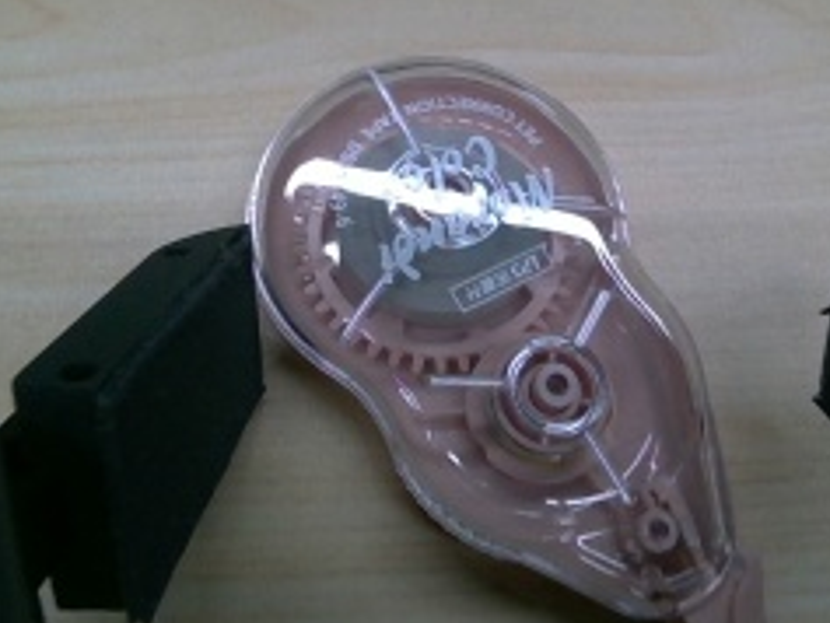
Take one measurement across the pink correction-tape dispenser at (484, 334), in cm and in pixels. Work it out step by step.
Actual size ≈ 8.6 cm
Opposite edges: (355, 71), (620, 612)
Size in the image = √((620 − 355)² + (612 − 71)²) = 602 px
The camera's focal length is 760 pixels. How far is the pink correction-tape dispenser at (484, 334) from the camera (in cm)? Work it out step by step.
Depth = focal length × actual size ÷ size in the image = 760 × 8.6 ÷ 602 = 10.9 cm
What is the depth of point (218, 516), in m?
0.098
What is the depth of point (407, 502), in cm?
10.1
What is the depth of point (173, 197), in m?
0.117
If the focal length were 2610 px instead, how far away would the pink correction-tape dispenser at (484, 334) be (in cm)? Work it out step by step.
Depth = focal length × actual size ÷ size in the image = 2610 × 8.6 ÷ 602 = 37.3 cm
